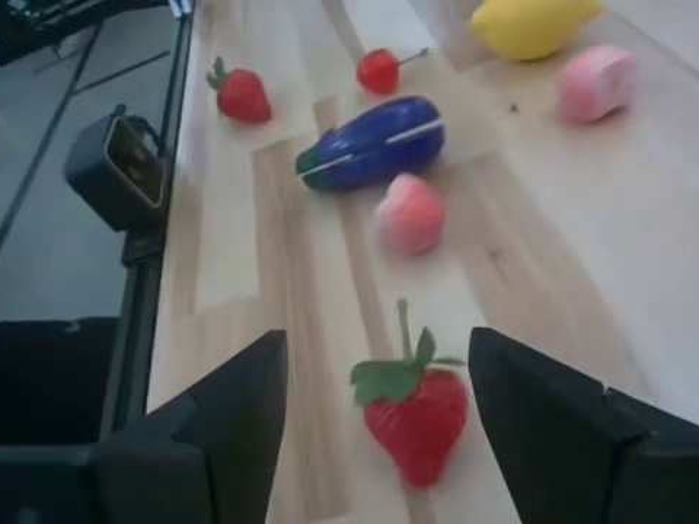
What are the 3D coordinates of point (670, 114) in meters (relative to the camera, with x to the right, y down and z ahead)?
(0.138, -0.064, 0.207)

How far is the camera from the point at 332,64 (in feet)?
1.062

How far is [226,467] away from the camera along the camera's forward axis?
0.214 feet

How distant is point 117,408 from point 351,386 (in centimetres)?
10.2

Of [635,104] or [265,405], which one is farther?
[635,104]

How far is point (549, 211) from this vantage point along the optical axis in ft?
0.637

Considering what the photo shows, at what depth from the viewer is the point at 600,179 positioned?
196 mm

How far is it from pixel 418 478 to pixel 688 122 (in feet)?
0.599

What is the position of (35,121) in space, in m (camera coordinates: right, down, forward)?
(-1.831, -0.820, 2.690)

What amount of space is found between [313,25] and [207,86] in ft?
0.317

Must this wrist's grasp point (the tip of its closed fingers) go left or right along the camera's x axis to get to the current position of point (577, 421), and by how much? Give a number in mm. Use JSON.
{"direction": "right", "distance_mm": 25}

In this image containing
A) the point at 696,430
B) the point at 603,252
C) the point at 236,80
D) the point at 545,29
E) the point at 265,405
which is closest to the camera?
the point at 696,430

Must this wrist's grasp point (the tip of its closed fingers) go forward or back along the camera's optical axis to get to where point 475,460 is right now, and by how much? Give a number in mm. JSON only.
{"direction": "forward", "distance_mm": 35}

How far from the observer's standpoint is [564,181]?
20.1 centimetres

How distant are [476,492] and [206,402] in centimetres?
10.2

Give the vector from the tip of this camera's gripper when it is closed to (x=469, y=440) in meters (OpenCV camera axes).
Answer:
(0.030, 0.037, 0.040)

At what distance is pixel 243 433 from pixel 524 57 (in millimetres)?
249

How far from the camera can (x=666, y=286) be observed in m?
0.161

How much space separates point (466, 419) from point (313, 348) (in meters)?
0.064

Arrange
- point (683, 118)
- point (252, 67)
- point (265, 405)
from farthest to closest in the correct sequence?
1. point (252, 67)
2. point (683, 118)
3. point (265, 405)

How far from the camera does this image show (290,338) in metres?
0.193

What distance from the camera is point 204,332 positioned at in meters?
0.209

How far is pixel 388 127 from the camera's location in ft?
0.707

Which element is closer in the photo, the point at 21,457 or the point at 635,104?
the point at 21,457

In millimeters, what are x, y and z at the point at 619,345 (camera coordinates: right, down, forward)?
(86, 27, 153)

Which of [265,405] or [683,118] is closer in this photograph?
[265,405]

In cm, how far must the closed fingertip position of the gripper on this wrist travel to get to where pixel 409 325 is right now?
7.4
